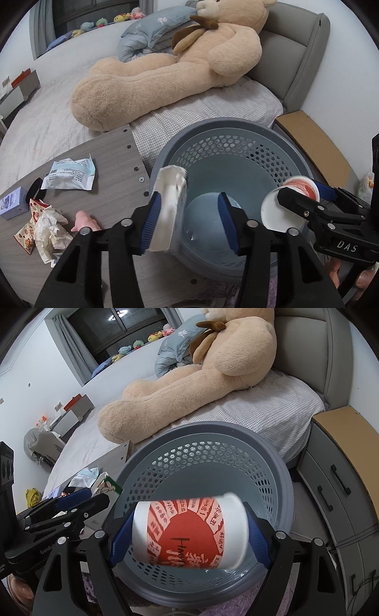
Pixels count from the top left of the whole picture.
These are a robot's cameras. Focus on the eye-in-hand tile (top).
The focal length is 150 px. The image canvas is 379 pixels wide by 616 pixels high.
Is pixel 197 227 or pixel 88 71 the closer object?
pixel 197 227

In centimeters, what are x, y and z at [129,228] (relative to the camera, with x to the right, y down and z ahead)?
(-3.3, 3.9, 7.0)

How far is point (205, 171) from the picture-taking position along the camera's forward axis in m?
0.33

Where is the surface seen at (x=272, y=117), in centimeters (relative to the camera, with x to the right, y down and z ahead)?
(37.7, -19.2, 57.1)

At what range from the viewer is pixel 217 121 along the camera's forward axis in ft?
0.83

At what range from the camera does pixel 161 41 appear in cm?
74.0

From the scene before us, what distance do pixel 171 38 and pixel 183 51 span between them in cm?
39.7

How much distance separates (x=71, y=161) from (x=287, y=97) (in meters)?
0.91

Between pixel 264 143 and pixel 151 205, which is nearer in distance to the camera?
pixel 151 205

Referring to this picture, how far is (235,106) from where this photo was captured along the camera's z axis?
1.746 feet

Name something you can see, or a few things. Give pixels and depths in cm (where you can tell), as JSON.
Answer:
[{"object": "white carton", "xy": [169, 206], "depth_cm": 11.8}, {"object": "large teddy bear", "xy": [165, 71], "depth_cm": 42.5}, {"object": "pink toy", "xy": [87, 220], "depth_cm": 13.3}, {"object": "table", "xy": [106, 151], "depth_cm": 23.2}, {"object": "white plastic packet", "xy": [68, 173], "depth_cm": 16.3}, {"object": "small box", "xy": [13, 206]}]

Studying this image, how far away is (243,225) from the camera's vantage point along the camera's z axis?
0.251 feet

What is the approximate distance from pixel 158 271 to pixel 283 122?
2.363 ft

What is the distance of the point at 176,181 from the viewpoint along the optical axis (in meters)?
0.13

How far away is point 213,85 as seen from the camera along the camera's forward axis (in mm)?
534

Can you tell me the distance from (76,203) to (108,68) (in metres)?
0.55

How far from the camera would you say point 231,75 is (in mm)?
426

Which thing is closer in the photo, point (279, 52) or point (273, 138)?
point (273, 138)
